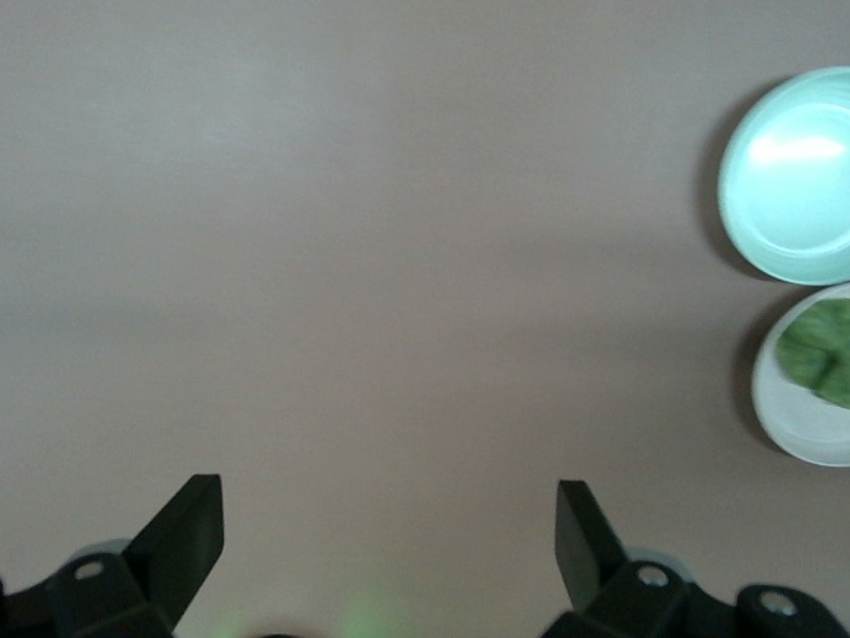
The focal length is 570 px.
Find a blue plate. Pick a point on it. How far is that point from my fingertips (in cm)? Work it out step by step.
Where the fingertips would meet: at (390, 507), depth ≈ 16.4 cm
Blue plate: at (803, 188), depth ≈ 54.4 cm
Ahead = object depth - fingertip depth = 54.4 - 16.4 = 38.0 cm
Right of the fingertips ≈ 37.6 cm
Down from the fingertips ≈ -16.4 cm
Straight-line distance = √(ahead² + right² + down²) = √(38.0² + 37.6² + (-16.4)²) = 55.9 cm
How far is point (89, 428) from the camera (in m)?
0.617
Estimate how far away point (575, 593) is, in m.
0.129
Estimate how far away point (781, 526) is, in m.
0.628
